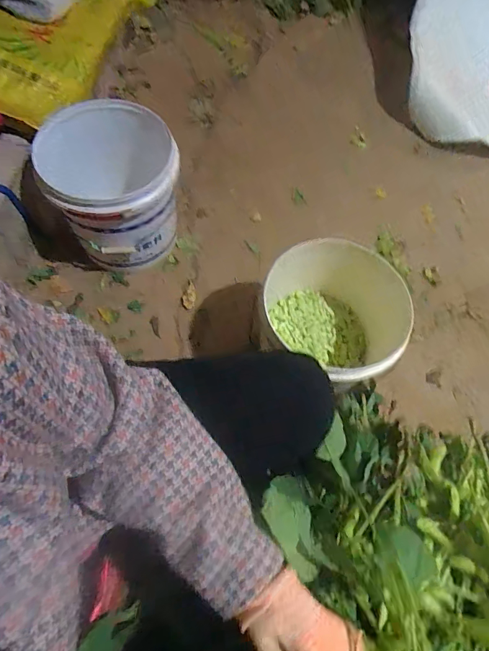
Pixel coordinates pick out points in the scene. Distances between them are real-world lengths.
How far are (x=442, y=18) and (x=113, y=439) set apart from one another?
1419mm

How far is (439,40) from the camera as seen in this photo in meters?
1.16

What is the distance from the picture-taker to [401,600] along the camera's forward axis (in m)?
0.38

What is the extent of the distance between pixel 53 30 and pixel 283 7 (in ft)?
3.10

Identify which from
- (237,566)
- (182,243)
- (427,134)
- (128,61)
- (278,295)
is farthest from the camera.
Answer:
(427,134)

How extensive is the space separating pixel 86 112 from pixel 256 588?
0.81 metres

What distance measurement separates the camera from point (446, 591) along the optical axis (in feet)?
1.26

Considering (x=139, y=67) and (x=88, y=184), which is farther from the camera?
(x=139, y=67)

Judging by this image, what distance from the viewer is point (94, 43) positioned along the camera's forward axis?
805mm

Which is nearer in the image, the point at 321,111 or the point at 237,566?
the point at 237,566

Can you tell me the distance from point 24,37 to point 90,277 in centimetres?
46.9

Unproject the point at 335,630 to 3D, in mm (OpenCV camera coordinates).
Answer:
(74, 248, 326)

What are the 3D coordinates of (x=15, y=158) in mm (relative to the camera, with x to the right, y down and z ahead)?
(-429, -314, 753)

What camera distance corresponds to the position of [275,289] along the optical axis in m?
0.79

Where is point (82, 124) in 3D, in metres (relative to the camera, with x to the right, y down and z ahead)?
(-0.311, -0.387, 0.773)

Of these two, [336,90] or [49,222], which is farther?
[336,90]

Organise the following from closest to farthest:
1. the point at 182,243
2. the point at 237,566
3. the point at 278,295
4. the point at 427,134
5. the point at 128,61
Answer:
the point at 237,566, the point at 278,295, the point at 182,243, the point at 128,61, the point at 427,134

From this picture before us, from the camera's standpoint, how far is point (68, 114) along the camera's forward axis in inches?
29.88

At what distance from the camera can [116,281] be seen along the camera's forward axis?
900mm

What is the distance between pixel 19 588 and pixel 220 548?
152 millimetres

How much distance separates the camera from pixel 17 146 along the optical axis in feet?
2.55

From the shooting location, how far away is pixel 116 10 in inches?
38.56

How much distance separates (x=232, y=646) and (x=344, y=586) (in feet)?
1.17
